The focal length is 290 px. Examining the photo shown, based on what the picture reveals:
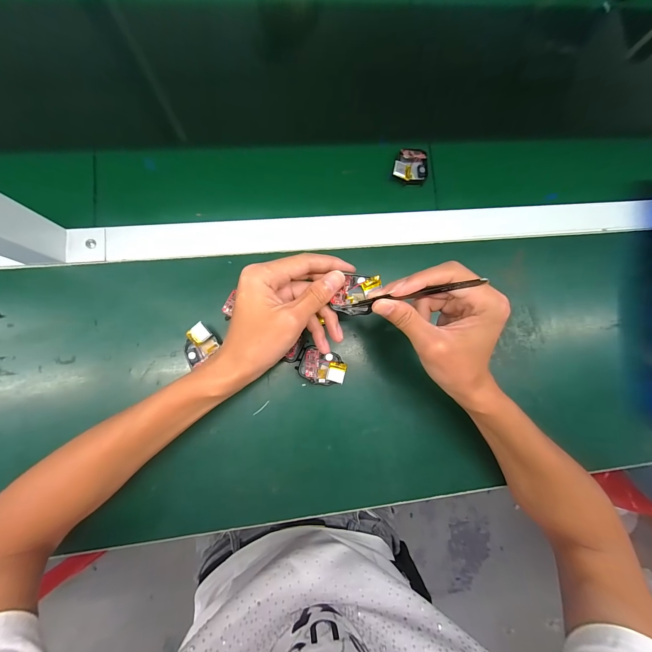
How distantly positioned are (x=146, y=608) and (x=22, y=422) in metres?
1.00

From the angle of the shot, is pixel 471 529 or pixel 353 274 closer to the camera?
pixel 353 274

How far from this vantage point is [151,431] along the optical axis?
0.806ft

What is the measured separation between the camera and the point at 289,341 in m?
0.24

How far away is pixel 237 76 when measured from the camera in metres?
0.91

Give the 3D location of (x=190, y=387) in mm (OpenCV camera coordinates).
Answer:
(-110, 50, 236)

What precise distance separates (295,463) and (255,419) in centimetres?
6.6

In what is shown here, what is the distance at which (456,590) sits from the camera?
99.3cm

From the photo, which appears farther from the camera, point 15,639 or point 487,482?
point 487,482

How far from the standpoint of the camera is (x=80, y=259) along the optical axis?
0.32m

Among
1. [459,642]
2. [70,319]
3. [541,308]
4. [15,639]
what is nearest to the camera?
[15,639]

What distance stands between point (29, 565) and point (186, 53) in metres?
1.11

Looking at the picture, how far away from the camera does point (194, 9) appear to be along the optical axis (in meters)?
0.75

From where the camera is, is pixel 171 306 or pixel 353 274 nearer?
pixel 353 274

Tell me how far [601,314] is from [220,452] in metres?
0.51

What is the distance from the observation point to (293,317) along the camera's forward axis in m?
0.23

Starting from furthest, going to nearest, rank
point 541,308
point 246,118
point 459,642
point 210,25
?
1. point 246,118
2. point 210,25
3. point 541,308
4. point 459,642

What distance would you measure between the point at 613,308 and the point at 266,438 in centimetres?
47.9

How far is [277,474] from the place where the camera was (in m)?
0.32

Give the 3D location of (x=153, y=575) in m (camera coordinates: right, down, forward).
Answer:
(-0.541, 0.785, 0.918)

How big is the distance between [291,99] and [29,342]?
42.52 inches

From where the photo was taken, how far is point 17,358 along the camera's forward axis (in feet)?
1.01

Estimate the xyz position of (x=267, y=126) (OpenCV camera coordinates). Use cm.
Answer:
(-21.2, -72.0, 105.5)
